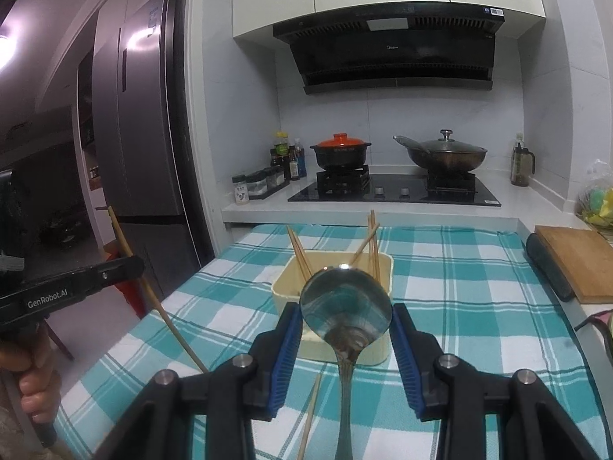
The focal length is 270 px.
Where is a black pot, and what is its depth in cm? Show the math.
Location: (332, 158)
Opposite edges: (316, 158), (365, 156)
Apparent size = sqrt((365 - 316)^2 + (158 - 156)^2) = 49 px
Physical size ≈ 19.7 cm
Depth = focal length * physical size / apparent size = 270 * 19.7 / 49 = 108.6 cm
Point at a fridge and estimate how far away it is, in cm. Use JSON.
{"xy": [142, 178], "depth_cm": 95.8}
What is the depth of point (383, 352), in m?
0.36
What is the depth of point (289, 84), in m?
1.24
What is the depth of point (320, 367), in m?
0.37
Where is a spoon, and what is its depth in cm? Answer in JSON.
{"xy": [345, 307], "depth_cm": 10.8}
